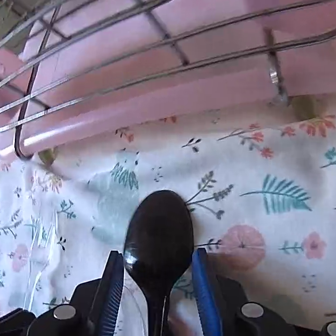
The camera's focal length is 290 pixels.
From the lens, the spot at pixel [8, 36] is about 10.3 centimeters away.
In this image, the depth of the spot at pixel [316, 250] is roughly 10.5 centimeters.
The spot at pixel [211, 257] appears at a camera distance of 12.5 centimeters.
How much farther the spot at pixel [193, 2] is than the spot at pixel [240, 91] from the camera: 2.3 centimeters.
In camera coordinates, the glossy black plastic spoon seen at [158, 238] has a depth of 13.0 centimeters.
